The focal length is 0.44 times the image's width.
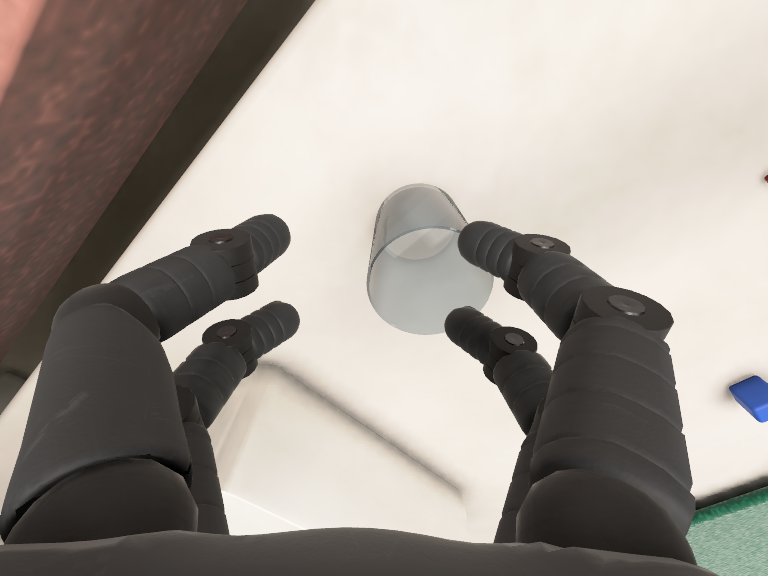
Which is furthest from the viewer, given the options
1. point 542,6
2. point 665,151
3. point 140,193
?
point 140,193

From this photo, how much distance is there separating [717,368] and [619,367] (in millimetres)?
628

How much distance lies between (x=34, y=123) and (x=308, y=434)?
1.665 feet

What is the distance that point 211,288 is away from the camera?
0.091 metres

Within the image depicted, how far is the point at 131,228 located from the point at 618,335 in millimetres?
1535

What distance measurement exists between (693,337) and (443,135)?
0.435 meters

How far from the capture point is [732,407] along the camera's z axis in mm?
544

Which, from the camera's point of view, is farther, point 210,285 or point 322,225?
point 322,225

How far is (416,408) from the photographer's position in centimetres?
54.7

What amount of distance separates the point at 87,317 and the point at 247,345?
0.195 feet

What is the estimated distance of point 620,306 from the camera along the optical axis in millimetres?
75

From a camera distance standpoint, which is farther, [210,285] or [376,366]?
[376,366]

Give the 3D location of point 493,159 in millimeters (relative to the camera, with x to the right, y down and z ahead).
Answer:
(110, -129, 353)

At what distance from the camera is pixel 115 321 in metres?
0.065

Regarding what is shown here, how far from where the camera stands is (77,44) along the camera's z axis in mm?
387

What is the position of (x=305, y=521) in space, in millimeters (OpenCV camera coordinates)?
(-86, 257, 388)

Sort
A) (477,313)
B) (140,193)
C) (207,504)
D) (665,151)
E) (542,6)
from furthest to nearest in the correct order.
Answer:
(140,193) > (665,151) > (542,6) > (477,313) > (207,504)

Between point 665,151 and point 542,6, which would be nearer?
point 542,6

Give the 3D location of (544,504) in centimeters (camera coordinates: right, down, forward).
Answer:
(2.0, 2.6, 4.3)

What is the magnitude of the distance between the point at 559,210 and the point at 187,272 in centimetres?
38.7

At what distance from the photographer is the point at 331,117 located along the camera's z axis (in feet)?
1.096

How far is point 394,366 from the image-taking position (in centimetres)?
50.1

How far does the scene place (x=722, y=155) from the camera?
351mm
